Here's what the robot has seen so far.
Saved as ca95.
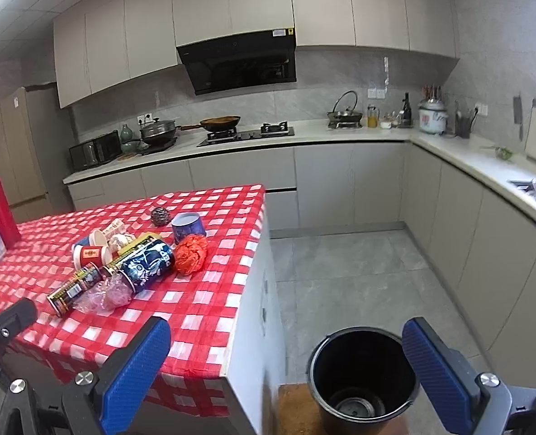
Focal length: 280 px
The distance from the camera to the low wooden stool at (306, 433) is 546 millimetres.
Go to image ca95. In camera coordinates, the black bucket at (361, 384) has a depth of 608 millimetres.
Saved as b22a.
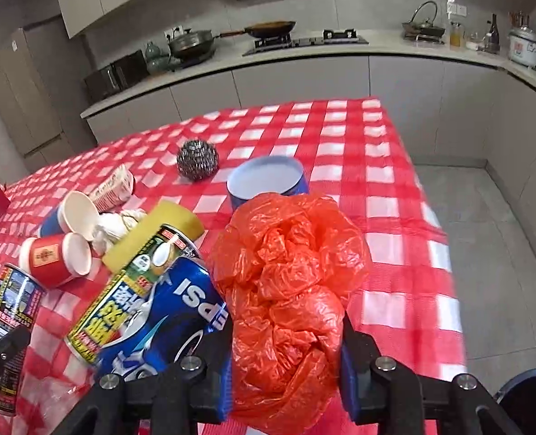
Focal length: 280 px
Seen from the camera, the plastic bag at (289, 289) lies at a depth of 94 millimetres.
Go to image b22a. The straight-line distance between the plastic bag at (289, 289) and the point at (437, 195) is 1651 millimetres.
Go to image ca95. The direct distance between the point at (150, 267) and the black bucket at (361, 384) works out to 596 millimetres.
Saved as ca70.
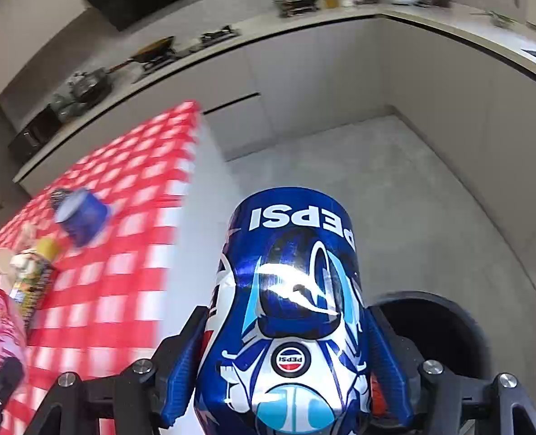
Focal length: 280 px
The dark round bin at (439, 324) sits 341 millimetres from the camera.
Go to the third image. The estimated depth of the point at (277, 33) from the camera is 1325 millimetres.
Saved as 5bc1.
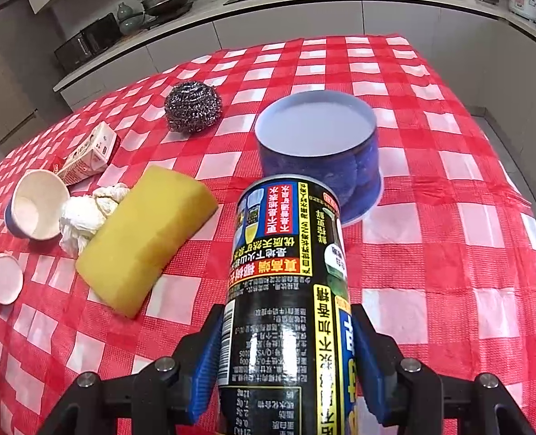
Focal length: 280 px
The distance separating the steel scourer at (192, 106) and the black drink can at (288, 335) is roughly 218 millimetres.
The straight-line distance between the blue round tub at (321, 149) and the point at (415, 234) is 72 millimetres.
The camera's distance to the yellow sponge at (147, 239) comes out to 159 millimetres.
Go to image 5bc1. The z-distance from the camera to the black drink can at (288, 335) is 78 millimetres.
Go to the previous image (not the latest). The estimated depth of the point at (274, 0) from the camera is 1536 millimetres.
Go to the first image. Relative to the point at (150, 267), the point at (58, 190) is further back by 1589 millimetres.
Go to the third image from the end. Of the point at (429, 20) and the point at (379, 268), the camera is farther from the point at (429, 20).
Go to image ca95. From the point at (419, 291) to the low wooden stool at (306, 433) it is 1256 millimetres.
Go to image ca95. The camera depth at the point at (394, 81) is 2054 millimetres.
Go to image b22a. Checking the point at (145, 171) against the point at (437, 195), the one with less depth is the point at (145, 171).
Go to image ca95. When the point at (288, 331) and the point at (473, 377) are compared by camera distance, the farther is the point at (288, 331).
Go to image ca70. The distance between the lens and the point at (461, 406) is 50 millimetres.
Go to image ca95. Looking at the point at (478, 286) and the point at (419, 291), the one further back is the point at (419, 291).
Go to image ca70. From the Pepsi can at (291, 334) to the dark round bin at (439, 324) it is 384 millimetres.
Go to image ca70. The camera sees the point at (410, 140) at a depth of 1534 millimetres.
